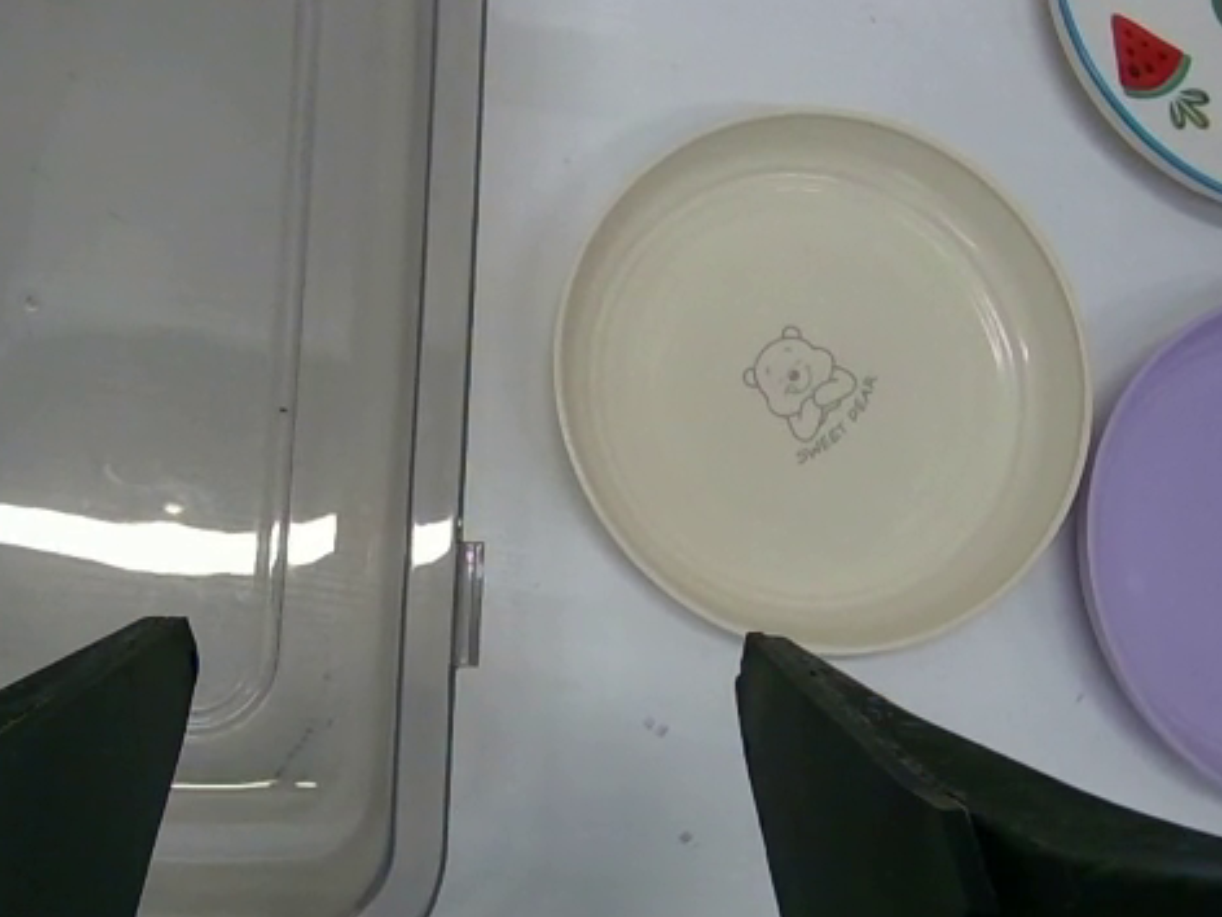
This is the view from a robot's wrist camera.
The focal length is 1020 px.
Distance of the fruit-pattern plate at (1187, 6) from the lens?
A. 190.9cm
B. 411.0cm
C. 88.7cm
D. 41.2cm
D

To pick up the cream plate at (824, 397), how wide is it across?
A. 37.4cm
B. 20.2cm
B

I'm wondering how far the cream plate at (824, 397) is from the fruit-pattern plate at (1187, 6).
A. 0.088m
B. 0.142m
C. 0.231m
C

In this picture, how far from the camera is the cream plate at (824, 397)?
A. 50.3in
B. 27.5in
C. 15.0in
C

